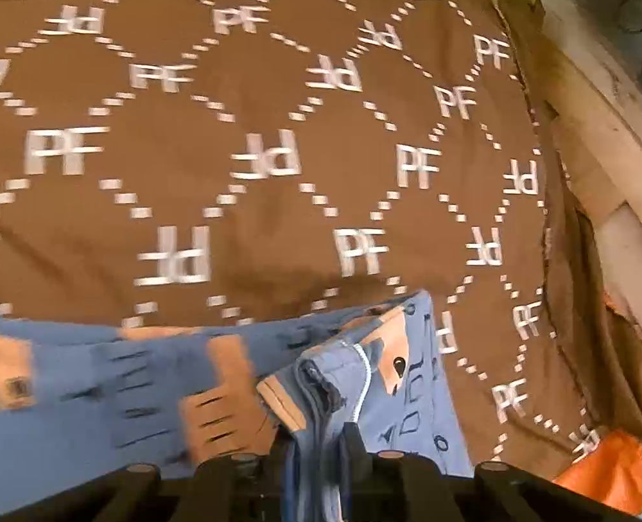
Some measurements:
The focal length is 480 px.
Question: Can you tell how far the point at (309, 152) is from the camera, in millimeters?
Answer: about 248 millimeters

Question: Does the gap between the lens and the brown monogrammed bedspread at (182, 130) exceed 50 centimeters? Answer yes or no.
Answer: no

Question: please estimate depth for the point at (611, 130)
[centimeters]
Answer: about 44 centimeters

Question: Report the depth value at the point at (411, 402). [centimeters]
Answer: about 17 centimeters

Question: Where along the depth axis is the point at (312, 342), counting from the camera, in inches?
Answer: about 9 inches

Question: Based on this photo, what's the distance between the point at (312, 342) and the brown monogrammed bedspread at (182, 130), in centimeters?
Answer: about 12 centimeters

